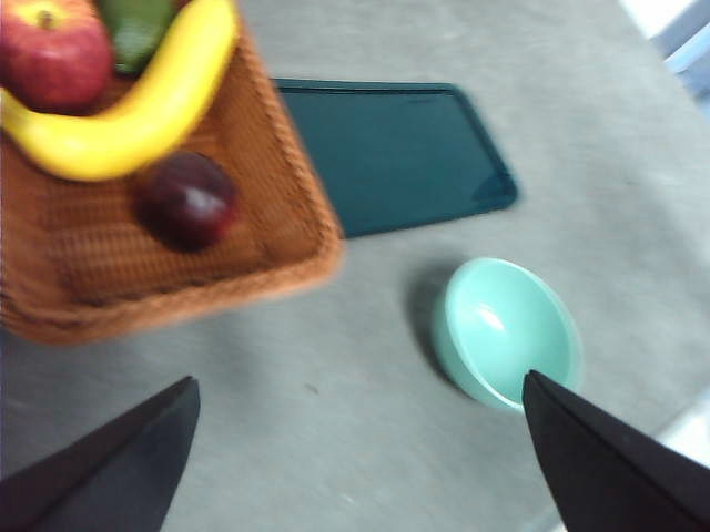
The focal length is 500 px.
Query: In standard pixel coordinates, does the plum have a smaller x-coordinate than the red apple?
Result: No.
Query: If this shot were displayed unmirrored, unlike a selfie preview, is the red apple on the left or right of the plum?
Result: Left.
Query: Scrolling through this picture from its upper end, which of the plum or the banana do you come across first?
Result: The banana.
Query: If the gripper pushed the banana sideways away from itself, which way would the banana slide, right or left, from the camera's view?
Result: Left.
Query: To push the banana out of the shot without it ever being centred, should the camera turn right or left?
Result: Right.
